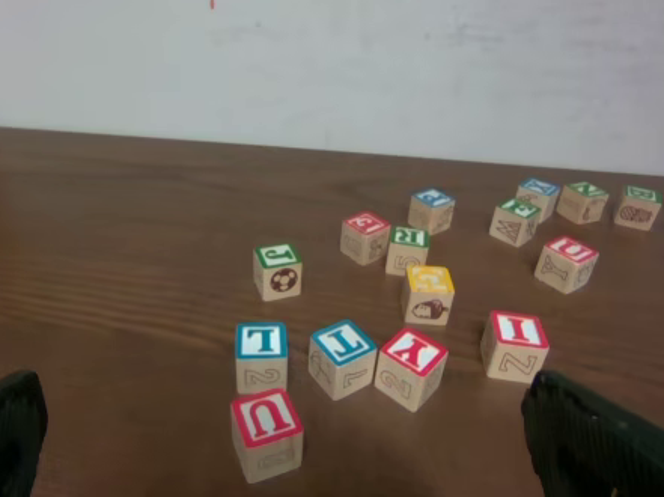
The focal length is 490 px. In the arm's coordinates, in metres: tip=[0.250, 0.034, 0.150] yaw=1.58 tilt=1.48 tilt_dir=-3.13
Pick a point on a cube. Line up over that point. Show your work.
Cube: at (413, 356)
Going straight down, the gripper lands: below the picture
Offset right in the picture ≈ 0.081 m
Offset up in the picture ≈ 0.139 m
Picture right, in the arm's axes = (cos(yaw), sin(yaw)) = (cos(1.58), sin(1.58)) = (-0.009, 1.000)
Picture up, in the arm's axes = (-sin(yaw), cos(yaw)) = (-1.000, -0.009)
Move = offset right × picture right + offset up × picture up = 0.081 × (-0.009, 1.000) + 0.139 × (-1.000, -0.009) = (-0.140, 0.080) m
New position = tip + move = (0.250, 0.034) + (-0.140, 0.080) = (0.110, 0.114) m
Length of the move = √((-0.140)² + 0.080²) = 0.161 m
Lined up before the move (within 0.02 m)? 0.161 ≥ 0.02, so no
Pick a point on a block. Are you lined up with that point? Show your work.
Block: at (342, 356)
Going straight down, the gripper lands: below the picture
Offset right in the picture ≈ 0.040 m
Offset up in the picture ≈ 0.140 m
Picture right, in the arm's axes = (cos(yaw), sin(yaw)) = (cos(1.58), sin(1.58)) = (-0.009, 1.000)
Picture up, in the arm's axes = (-sin(yaw), cos(yaw)) = (-1.000, -0.009)
Move = offset right × picture right + offset up × picture up = 0.040 × (-0.009, 1.000) + 0.140 × (-1.000, -0.009) = (-0.140, 0.039) m
New position = tip + move = (0.250, 0.034) + (-0.140, 0.039) = (0.110, 0.073) m
Length of the move = √((-0.140)² + 0.039²) = 0.145 m
Lined up (within 0.02 m)? 0.145 ≥ 0.02, so no
